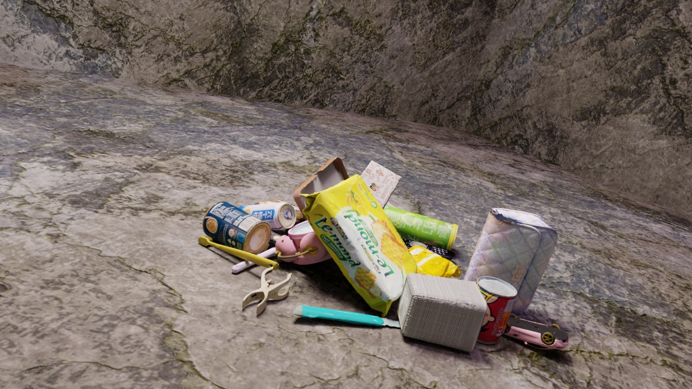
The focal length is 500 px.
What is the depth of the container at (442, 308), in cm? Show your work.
Edges: (399, 299), (483, 320)
Actual size ~ 13.7 cm
Size in the image = sqrt((483 - 399)**2 + (320 - 299)**2) = 87 px
Distance from the camera = focal length * actual size / size in the image = 500 * 13.7 / 87 = 78.7 cm
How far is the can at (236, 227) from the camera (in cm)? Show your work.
Edges: (206, 214), (268, 245)
Actual size ~ 13.2 cm
Size in the image = sqrt((268 - 206)**2 + (245 - 214)**2) = 69 px
Distance from the camera = focal length * actual size / size in the image = 500 * 13.2 / 69 = 95.7 cm
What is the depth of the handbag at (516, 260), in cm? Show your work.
Edges: (551, 227), (512, 312)
Actual size ~ 17.2 cm
Size in the image = sqrt((551 - 512)**2 + (312 - 227)**2) = 94 px
Distance from the camera = focal length * actual size / size in the image = 500 * 17.2 / 94 = 91.5 cm
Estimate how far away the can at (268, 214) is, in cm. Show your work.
Edges: (243, 211), (293, 205)
Actual size ~ 9.9 cm
Size in the image = sqrt((293 - 243)**2 + (211 - 205)**2) = 50 px
Distance from the camera = focal length * actual size / size in the image = 500 * 9.9 / 50 = 99.0 cm
